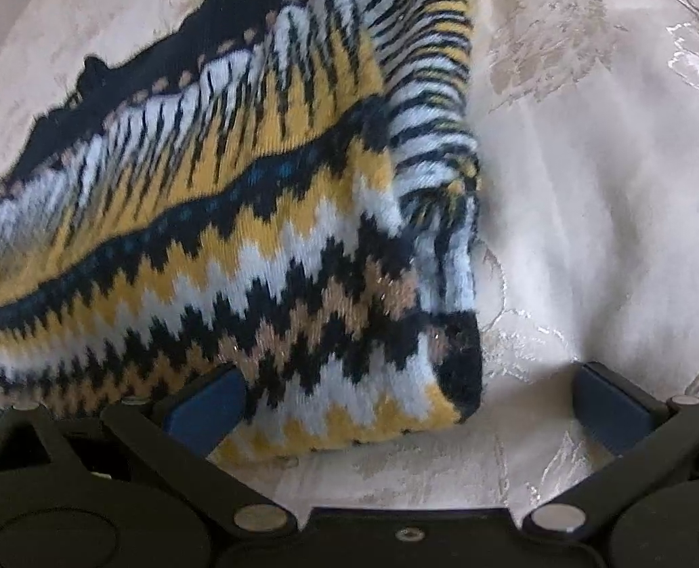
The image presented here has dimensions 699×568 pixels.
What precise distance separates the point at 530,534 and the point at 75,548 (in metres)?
0.06

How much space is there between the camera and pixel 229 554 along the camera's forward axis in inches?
2.09

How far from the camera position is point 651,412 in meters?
0.08

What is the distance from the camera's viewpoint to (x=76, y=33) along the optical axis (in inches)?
16.37

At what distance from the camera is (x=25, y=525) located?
0.167ft

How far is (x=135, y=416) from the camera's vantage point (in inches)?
3.41

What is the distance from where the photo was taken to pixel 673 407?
8.1 cm

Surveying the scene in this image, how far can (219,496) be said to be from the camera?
65mm

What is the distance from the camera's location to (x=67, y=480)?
2.42 inches

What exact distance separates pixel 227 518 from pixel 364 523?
0.02 m

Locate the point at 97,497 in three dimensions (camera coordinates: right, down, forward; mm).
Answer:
(-36, 30, 59)

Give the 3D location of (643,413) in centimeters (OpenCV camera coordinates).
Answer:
(5.9, 2.7, 8.7)

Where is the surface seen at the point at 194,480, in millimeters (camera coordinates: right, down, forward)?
(-24, 29, 68)

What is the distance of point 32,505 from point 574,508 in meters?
0.07

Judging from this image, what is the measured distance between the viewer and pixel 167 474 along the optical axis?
7.0 centimetres
